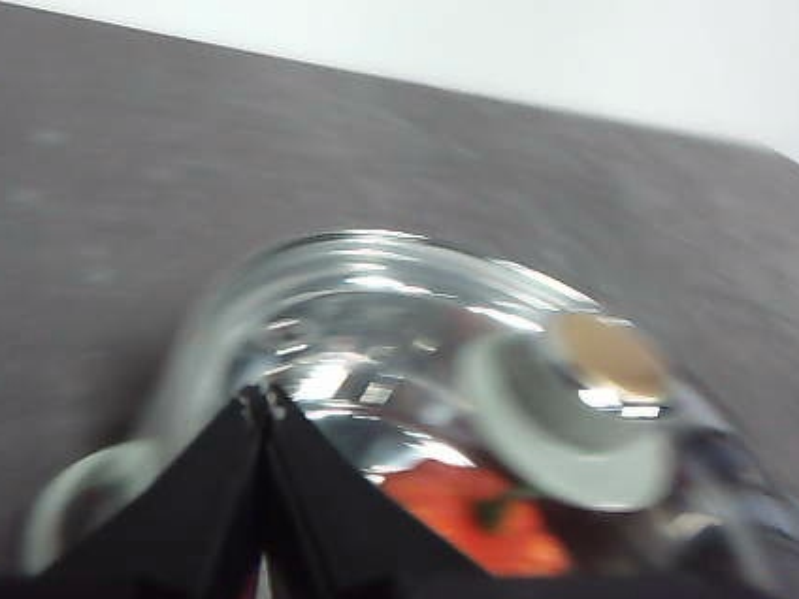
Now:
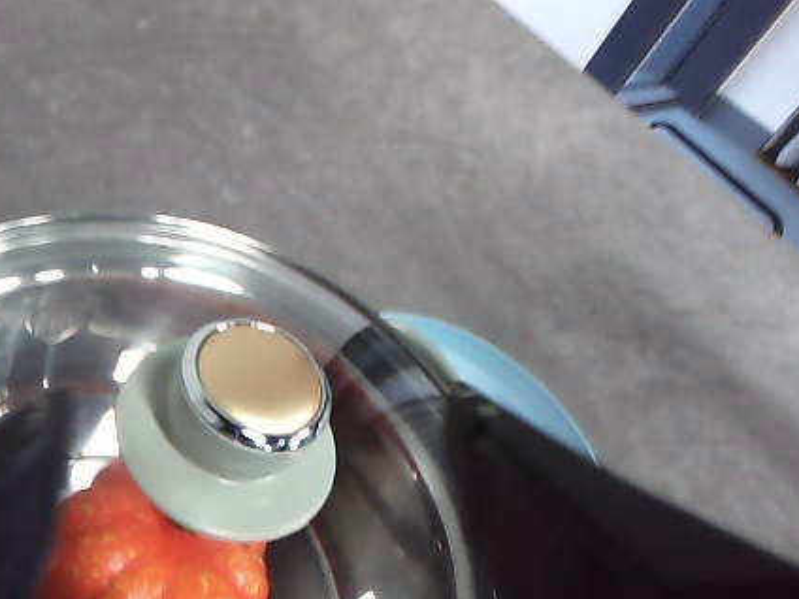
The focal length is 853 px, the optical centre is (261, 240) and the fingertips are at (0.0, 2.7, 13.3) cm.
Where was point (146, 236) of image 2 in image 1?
[486, 279]
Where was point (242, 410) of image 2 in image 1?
[598, 373]
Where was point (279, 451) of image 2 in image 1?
[622, 417]
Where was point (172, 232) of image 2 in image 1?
[509, 280]
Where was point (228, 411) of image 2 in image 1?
[585, 371]
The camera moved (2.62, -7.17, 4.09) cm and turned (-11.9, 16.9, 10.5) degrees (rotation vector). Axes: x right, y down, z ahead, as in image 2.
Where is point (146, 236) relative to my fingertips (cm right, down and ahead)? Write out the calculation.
Match in image 1: (486, 279)
Lens distortion: small
With the camera's turn undone = (486, 279) rotated by (11.9, -16.9, -10.5) degrees = (218, 84)
Shift in y = 84 − 236 = -152 px
Pixels from centre = 84 − 240 = -156 px
Depth = (focal length × move down − pixels from centre × move ahead) / shift = (853 × (-7.17) − (-156) × 4.09) / (-152) = (-6116.01 − (-638.04)) / (-152) = -5477.97 / (-152) = 36.0 cm
Right of the camera = (x − centre x) × depth / focal length = (146 − 261) × 36.0 / 853 = -4.9 cm
Down from the camera = (y − centre y) × depth / focal length = (236 − 240) × 36.0 / 853 = -0.2 cm
From the fingertips = (right, down, depth) − fingertips = (-4.9, -0.2, 36.0) − (0.0, 2.7, 13.3) = (-4.9, -2.9, 22.7) cm
Would the fingertips close on that exact spot? no
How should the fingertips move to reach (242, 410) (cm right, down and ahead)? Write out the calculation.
Match in image 1: (598, 373)
Lens distortion: small
With the camera's turn undone = (598, 373) rotated by (11.9, -16.9, -10.5) degrees = (331, 155)
Shift in y = 155 − 410 = -255 px
Pixels from centre = 155 − 240 = -85 px
Depth = (focal length × move down − pixels from centre × move ahead) / shift = (853 × (-7.17) − (-85) × 4.09) / (-255) = (-6116.01 − (-347.65)) / (-255) = -5768.36 / (-255) = 22.6 cm
Right of the camera = (x − centre x) × depth / focal length = (242 − 261) × 22.6 / 853 = -0.5 cm
Down from the camera = (y − centre y) × depth / focal length = (410 − 240) × 22.6 / 853 = 4.5 cm
From the fingertips = (right, down, depth) − fingertips = (-0.5, 4.5, 22.6) − (0.0, 2.7, 13.3) = (-0.5, 1.8, 9.3) cm
Would the fingertips close on that exact spot? no
